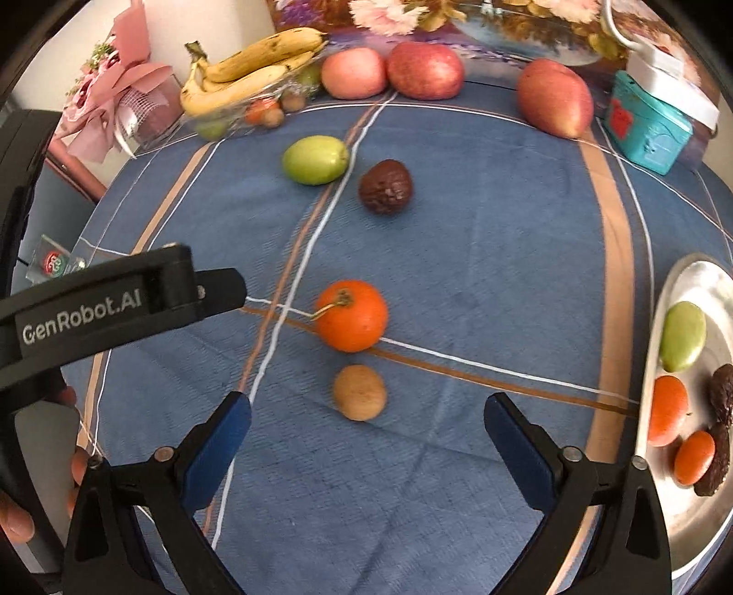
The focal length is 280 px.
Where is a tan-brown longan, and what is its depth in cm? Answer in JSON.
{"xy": [360, 392], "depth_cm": 12.1}
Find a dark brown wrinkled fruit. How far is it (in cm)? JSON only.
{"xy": [386, 186], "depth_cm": 14.9}
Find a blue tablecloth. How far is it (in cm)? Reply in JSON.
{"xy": [481, 274], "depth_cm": 14.3}
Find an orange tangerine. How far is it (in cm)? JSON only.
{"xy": [351, 315], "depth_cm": 12.4}
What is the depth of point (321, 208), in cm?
18.4
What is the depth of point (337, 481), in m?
0.124
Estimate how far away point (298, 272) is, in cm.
17.0
